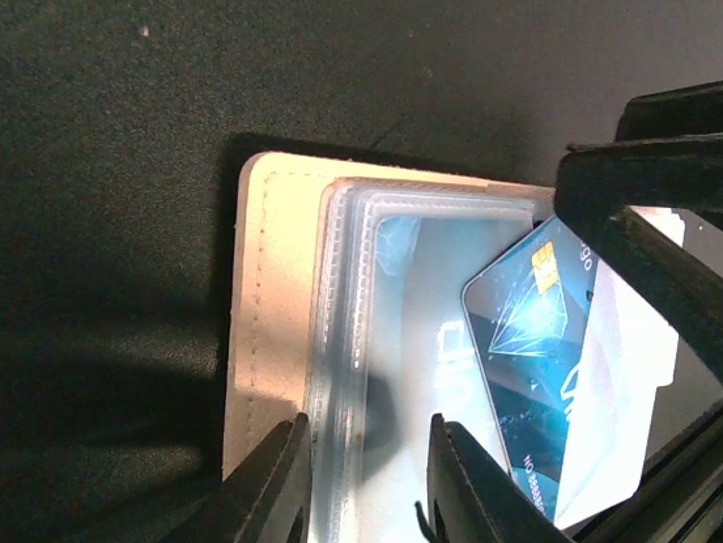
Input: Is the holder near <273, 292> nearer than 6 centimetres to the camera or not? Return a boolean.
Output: false
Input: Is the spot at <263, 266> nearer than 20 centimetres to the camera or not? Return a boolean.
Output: true
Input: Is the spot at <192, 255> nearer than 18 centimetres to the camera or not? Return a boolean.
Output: true
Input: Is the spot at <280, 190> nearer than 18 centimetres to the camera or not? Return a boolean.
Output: true
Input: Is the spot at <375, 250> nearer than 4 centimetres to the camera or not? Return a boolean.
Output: false
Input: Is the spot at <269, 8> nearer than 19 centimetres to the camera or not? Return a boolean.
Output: true
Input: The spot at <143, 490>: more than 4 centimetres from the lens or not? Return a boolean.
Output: true
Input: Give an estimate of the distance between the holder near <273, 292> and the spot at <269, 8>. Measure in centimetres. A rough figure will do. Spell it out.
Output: five centimetres
